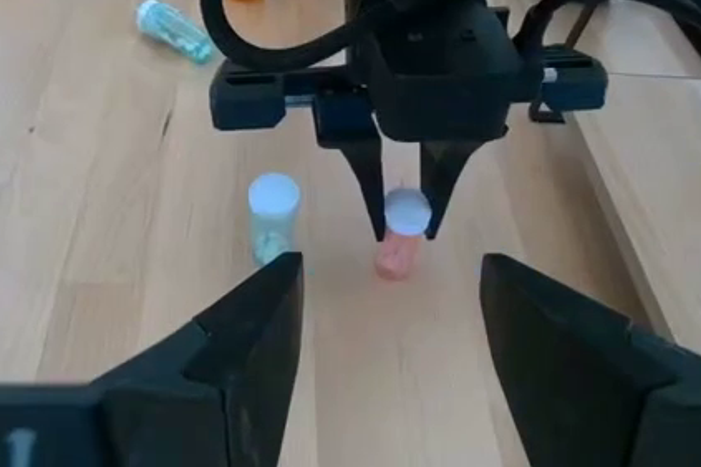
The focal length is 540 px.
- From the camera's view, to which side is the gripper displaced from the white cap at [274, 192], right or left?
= right
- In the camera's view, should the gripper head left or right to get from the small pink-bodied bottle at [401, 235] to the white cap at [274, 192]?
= left
